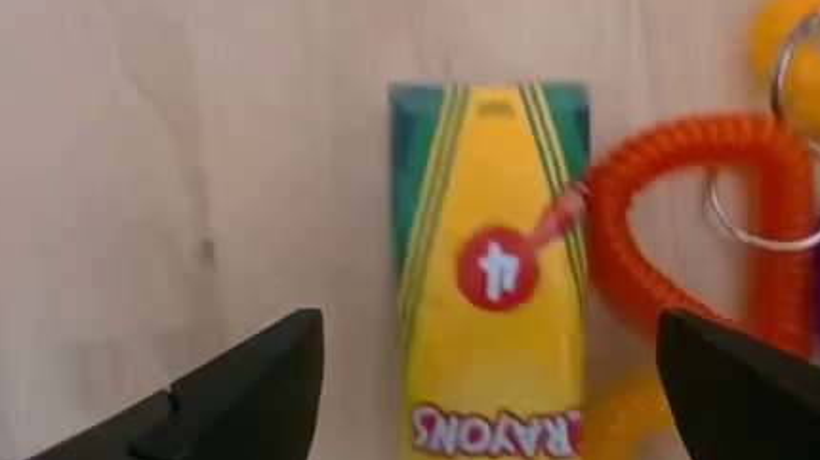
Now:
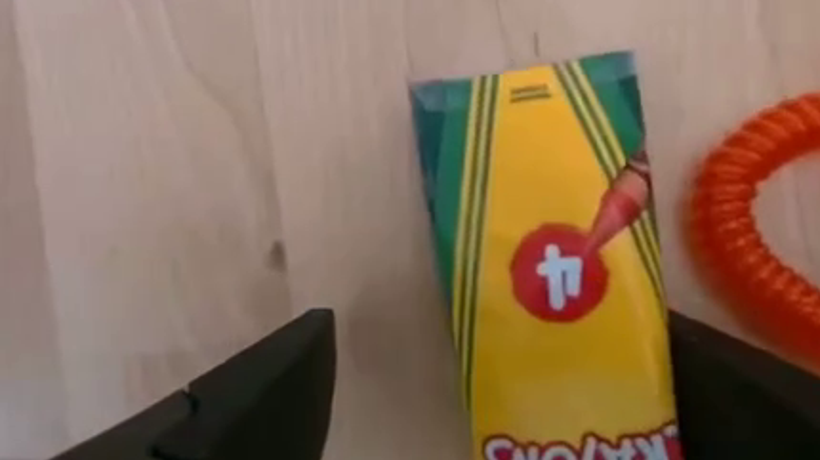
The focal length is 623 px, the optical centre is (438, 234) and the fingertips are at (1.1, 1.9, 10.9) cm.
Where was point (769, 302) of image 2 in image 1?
[640, 298]
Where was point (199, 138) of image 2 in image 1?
[136, 143]
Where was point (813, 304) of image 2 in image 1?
[675, 301]
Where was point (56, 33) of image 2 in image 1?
[4, 36]
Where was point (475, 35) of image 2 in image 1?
[393, 54]
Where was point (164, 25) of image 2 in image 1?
[107, 34]
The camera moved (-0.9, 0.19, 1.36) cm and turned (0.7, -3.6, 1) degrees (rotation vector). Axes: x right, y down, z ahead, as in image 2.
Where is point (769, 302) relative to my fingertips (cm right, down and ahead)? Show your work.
Same point in image 1: (640, 298)
Lens distortion: small
Without the rotation = (640, 298) rotated by (-0.7, 3.6, -1) degrees = (686, 303)
Shift in x = 686 - 769 = -83 px
Pixels from centre = 686 - 438 = 248 px
Depth = (focal length · move right - pixels from centre · move ahead) / shift = (623 · (-0.9) - 248 · 1.36) / (-83) = (-560.7 - 337.28) / (-83) = -897.98 / (-83) = 10.8 cm
Right of the camera = (x - centre x) · depth / focal length = (769 - 438) · 10.8 / 623 = 5.7 cm
Down from the camera = (y - centre y) · depth / focal length = (302 - 234) · 10.8 / 623 = 1.2 cm
From the fingertips = (right, down, depth) - fingertips = (5.7, 1.2, 10.8) - (1.1, 1.9, 10.9) = (4.6, -0.7, -0.1) cm
Is that point where the fingertips would close? maybe
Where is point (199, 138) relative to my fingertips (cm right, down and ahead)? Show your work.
Same point in image 1: (136, 143)
Lens distortion: small
Without the rotation = (136, 143) rotated by (-0.7, 3.6, -1) degrees = (182, 158)
Shift in y = 158 - 138 = 20 px
Pixels from centre = 158 - 234 = -76 px
Depth = (focal length · move down - pixels from centre · move ahead) / shift = (623 · 0.19 - (-76) · 1.36) / 20 = (118.37 - (-103.36)) / 20 = 221.73 / 20 = 11.1 cm
Right of the camera = (x - centre x) · depth / focal length = (199 - 438) · 11.1 / 623 = -4.3 cm
Down from the camera = (y - centre y) · depth / focal length = (138 - 234) · 11.1 / 623 = -1.7 cm
From the fingertips = (right, down, depth) - fingertips = (-4.3, -1.7, 11.1) - (1.1, 1.9, 10.9) = (-5.4, -3.6, 0.2) cm
Is that point where the fingertips would close? no
